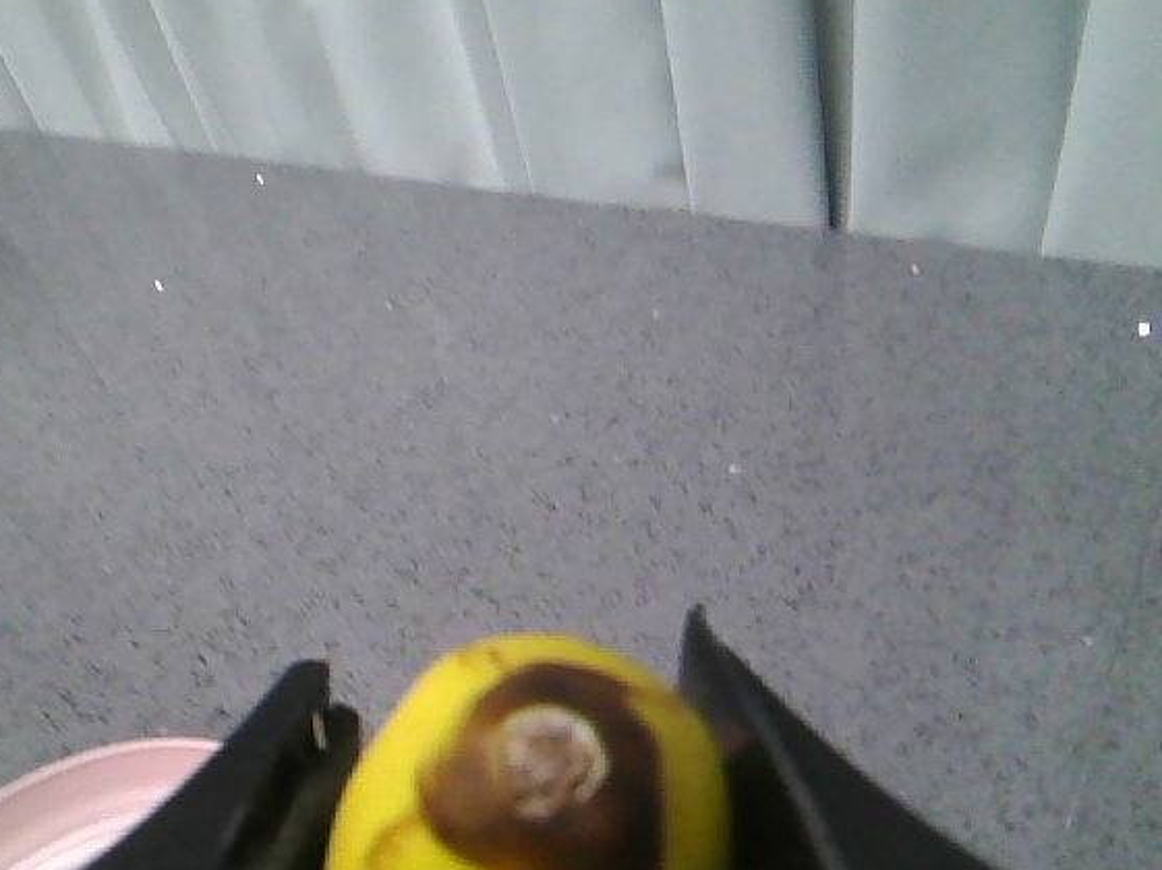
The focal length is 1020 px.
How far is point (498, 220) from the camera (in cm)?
66.6
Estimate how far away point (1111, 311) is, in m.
0.480
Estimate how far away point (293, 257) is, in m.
0.685
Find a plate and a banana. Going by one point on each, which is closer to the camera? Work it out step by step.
Plate: at (36, 829), depth ≈ 37.5 cm
Banana: at (533, 817), depth ≈ 7.7 cm
Depths: 7.7 < 37.5
Answer: banana
